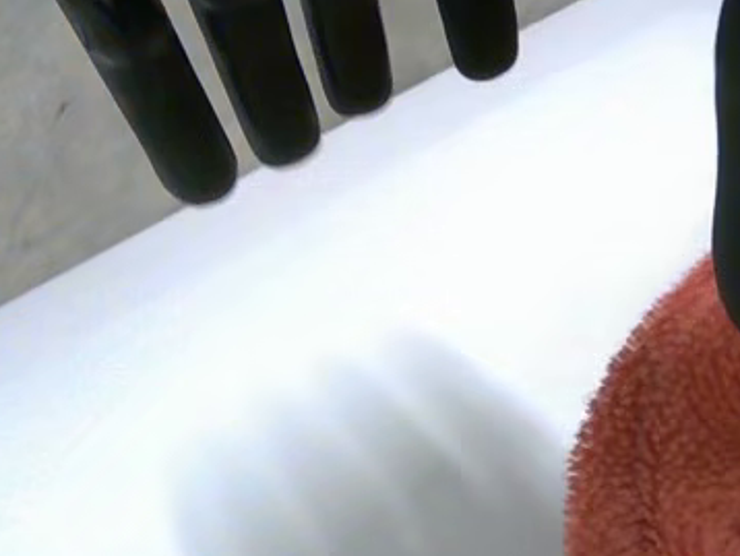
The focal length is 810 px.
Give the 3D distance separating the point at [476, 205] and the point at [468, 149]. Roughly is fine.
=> 3 inches.
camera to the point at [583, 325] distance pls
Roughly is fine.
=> 10 inches.
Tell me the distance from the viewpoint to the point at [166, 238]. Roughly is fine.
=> 22 inches.
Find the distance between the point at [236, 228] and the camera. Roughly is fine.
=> 20 inches.
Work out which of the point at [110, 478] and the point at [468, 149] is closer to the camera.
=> The point at [110, 478].
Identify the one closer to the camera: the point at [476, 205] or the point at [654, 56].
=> The point at [476, 205].
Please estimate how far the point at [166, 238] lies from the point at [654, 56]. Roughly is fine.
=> 13 inches.
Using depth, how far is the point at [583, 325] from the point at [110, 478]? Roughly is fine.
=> 7 inches.
